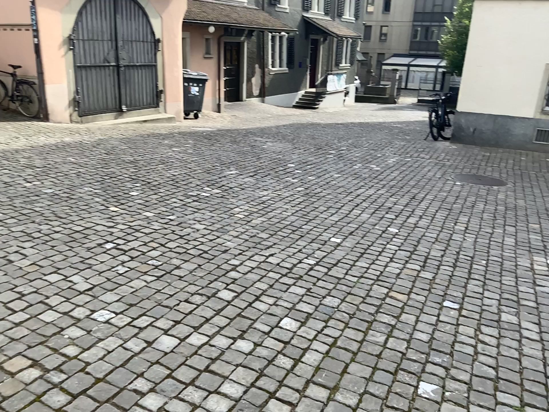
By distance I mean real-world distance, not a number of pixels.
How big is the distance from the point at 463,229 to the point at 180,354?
10.8ft

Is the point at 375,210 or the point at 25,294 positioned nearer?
the point at 25,294

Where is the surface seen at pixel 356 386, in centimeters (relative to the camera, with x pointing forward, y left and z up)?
(211, -40, -83)

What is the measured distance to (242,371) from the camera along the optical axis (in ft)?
7.04

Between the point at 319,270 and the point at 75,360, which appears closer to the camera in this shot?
the point at 75,360

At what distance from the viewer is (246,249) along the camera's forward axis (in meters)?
3.56

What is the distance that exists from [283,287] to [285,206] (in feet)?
6.20

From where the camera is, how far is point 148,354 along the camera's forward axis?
2.20 meters

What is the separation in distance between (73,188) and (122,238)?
162 centimetres

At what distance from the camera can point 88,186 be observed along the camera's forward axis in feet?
16.2

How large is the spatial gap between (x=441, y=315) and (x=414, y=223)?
188cm

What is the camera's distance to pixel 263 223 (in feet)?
13.8

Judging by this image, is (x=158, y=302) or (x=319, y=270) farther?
(x=319, y=270)

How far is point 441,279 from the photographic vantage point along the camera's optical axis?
3.32m

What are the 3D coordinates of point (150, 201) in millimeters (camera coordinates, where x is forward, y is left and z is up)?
(4559, 1195, 45)

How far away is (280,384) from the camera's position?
2084 millimetres

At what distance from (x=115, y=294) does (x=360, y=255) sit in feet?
6.19

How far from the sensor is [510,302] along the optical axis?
9.96 feet

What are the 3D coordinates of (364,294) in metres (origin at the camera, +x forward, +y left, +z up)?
(2.99, -0.62, -0.57)

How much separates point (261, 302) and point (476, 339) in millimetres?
1235

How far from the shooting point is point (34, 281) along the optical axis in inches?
110

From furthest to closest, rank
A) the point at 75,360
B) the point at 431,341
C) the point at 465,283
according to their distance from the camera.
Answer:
1. the point at 465,283
2. the point at 431,341
3. the point at 75,360

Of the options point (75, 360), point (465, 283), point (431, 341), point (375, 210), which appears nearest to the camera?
point (75, 360)
